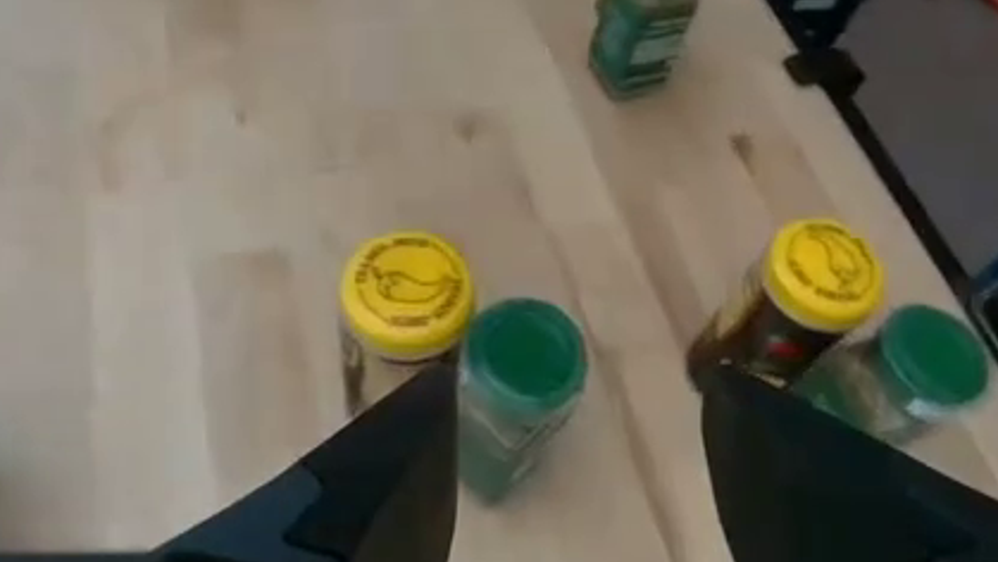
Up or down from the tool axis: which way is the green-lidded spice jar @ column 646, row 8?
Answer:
up
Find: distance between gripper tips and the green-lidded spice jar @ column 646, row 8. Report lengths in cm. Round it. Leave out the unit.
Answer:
38
